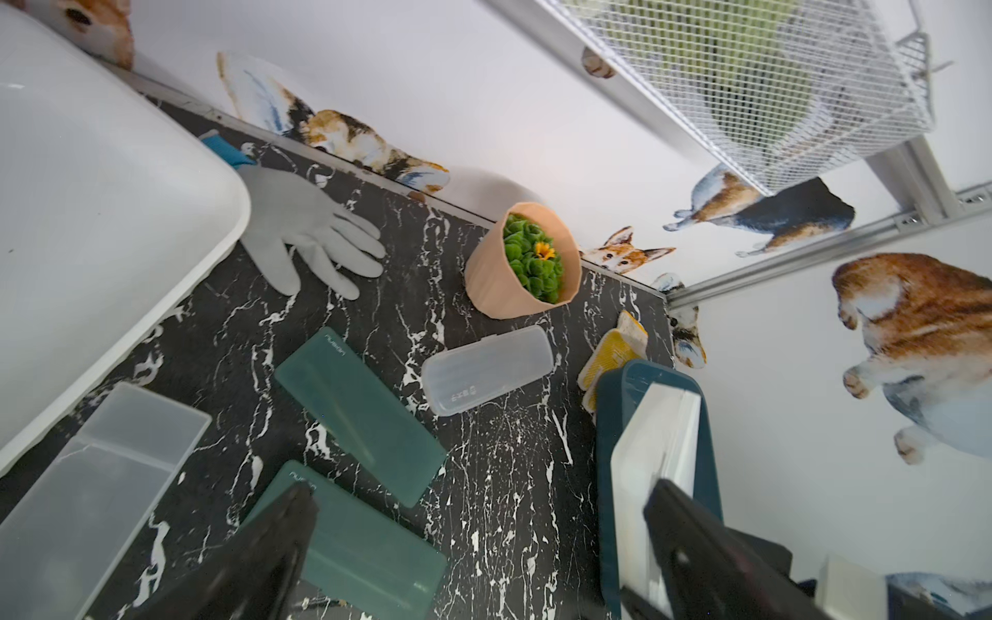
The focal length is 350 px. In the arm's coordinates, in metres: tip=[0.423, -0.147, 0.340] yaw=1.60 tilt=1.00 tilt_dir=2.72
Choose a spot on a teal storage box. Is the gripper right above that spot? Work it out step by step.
Teal storage box: at (332, 384)
Spot straight below the gripper: (307, 468)
Error right in the picture ≈ 0.011 m
Error up in the picture ≈ 0.075 m
Picture right, in the arm's axes = (cos(yaw), sin(yaw)) = (cos(1.60), sin(1.60)) = (-0.029, 1.000)
Picture up, in the arm's axes = (-sin(yaw), cos(yaw)) = (-1.000, -0.029)
Move = error right × picture right + error up × picture up = 0.011 × (-0.029, 1.000) + 0.075 × (-1.000, -0.029) = (-0.075, 0.009) m
Goal = tip + move = (0.423, -0.147) + (-0.075, 0.009) = (0.348, -0.138) m
Length of the move = √((-0.075)² + 0.009²) = 0.076 m
Lined up (within 0.02 m)? 0.076 ≥ 0.02, so no
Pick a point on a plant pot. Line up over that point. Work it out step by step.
Plant pot: at (494, 289)
Spot straight below the gripper: (307, 468)
Error right in the picture ≈ 0.177 m
Error up in the picture ≈ 0.194 m
Picture right, in the arm's axes = (cos(yaw), sin(yaw)) = (cos(1.60), sin(1.60)) = (-0.029, 1.000)
Picture up, in the arm's axes = (-sin(yaw), cos(yaw)) = (-1.000, -0.029)
Move = error right × picture right + error up × picture up = 0.177 × (-0.029, 1.000) + 0.194 × (-1.000, -0.029) = (-0.199, 0.171) m
Goal = tip + move = (0.423, -0.147) + (-0.199, 0.171) = (0.224, 0.024) m
Length of the move = √((-0.199)² + 0.171²) = 0.262 m
Lined up before the move (within 0.02 m)? 0.262 ≥ 0.02, so no
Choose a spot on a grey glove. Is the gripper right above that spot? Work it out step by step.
Grey glove: at (297, 218)
Spot straight below the gripper: (307, 468)
Error right in the picture ≈ -0.051 m
Error up in the picture ≈ 0.239 m
Picture right, in the arm's axes = (cos(yaw), sin(yaw)) = (cos(1.60), sin(1.60)) = (-0.029, 1.000)
Picture up, in the arm's axes = (-sin(yaw), cos(yaw)) = (-1.000, -0.029)
Move = error right × picture right + error up × picture up = -0.051 × (-0.029, 1.000) + 0.239 × (-1.000, -0.029) = (-0.238, -0.058) m
Goal = tip + move = (0.423, -0.147) + (-0.238, -0.058) = (0.185, -0.205) m
Length of the move = √((-0.238)² + (-0.058)²) = 0.245 m
Lined up (within 0.02 m)? 0.245 ≥ 0.02, so no
